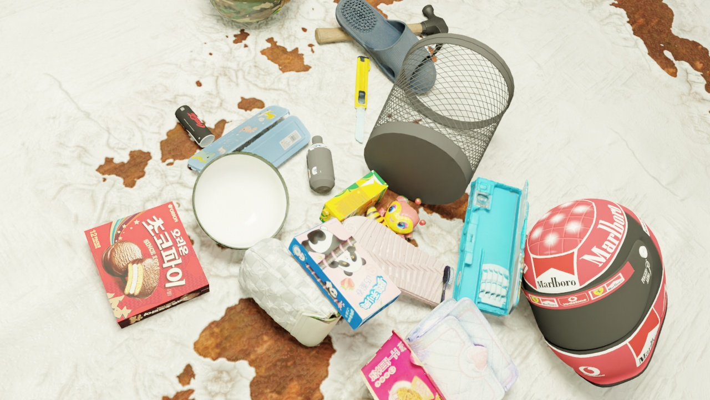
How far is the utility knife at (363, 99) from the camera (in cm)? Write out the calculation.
Edge pixels: (364, 56), (357, 141)
Real span across the view: about 17.4 cm
Span in pixels = sqrt((364 - 357)^2 + (141 - 56)^2) = 85 px
Focal length: about 510 px
Depth = focal length * real span / span in pixels = 510 * 17.4 / 85 = 104.4 cm
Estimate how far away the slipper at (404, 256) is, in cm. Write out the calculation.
Edge pixels: (342, 222), (452, 291)
Real span across the view: about 21.5 cm
Span in pixels = sqrt((452 - 342)^2 + (291 - 222)^2) = 130 px
Depth = focal length * real span / span in pixels = 510 * 21.5 / 130 = 84.3 cm
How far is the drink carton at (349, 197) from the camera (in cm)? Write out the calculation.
Edge pixels: (322, 222), (383, 180)
Real span across the view: about 12.9 cm
Span in pixels = sqrt((383 - 322)^2 + (222 - 180)^2) = 74 px
Depth = focal length * real span / span in pixels = 510 * 12.9 / 74 = 88.9 cm
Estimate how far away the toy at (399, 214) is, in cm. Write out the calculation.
Edge pixels: (366, 210), (412, 236)
Real span across the view: about 9.2 cm
Span in pixels = sqrt((412 - 366)^2 + (236 - 210)^2) = 53 px
Depth = focal length * real span / span in pixels = 510 * 9.2 / 53 = 88.5 cm
